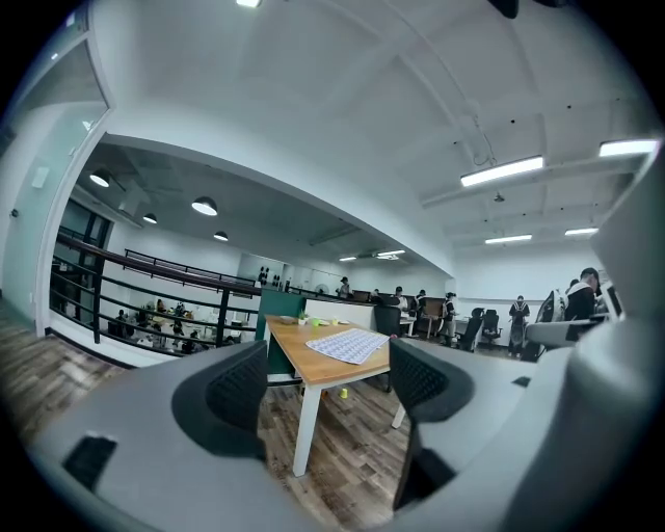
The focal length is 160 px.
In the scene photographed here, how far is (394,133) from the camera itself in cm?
207.3

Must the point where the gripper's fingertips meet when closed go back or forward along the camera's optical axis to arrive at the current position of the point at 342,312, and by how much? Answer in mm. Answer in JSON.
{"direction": "forward", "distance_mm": 1775}

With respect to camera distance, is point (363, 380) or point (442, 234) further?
point (442, 234)

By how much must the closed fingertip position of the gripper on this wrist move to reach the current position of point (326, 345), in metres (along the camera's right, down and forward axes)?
(-0.032, 0.435, 0.786)

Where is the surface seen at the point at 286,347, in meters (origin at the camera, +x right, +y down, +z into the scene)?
(-0.241, 0.442, 0.772)

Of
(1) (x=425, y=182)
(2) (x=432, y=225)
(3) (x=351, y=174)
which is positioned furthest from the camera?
(2) (x=432, y=225)

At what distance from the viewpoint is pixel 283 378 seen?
1462 millimetres

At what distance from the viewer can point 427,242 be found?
3.62 meters

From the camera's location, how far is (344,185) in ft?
7.07

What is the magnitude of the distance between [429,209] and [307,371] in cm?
459.8

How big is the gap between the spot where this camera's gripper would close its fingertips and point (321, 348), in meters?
0.84

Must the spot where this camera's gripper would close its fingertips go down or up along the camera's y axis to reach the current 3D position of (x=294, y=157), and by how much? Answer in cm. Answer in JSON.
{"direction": "up", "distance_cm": 144.6}

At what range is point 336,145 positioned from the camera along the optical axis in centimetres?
210.5

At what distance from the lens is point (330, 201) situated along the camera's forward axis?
1987 mm

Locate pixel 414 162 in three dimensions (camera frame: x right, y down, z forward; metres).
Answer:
(1.665, -2.079, 2.560)

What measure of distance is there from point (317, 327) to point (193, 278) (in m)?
1.24

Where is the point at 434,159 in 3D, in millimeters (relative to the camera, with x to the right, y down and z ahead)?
(1997, -2055, 2314)

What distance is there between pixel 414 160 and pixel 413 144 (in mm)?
380

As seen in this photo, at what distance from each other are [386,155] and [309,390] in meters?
3.57

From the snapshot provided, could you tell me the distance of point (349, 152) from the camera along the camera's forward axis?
2249mm

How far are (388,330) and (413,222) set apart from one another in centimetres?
247.4

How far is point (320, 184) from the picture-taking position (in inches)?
75.41

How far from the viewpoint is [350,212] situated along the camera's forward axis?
2172mm

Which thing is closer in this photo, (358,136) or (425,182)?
(358,136)

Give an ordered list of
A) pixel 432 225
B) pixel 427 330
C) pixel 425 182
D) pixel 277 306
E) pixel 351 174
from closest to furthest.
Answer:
pixel 277 306 → pixel 351 174 → pixel 425 182 → pixel 432 225 → pixel 427 330

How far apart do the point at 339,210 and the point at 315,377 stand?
78.41 inches

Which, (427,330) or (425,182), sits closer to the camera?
(425,182)
